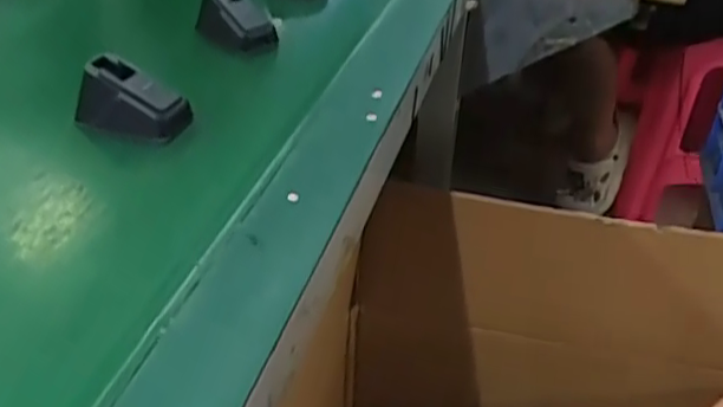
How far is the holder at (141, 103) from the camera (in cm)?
50.2
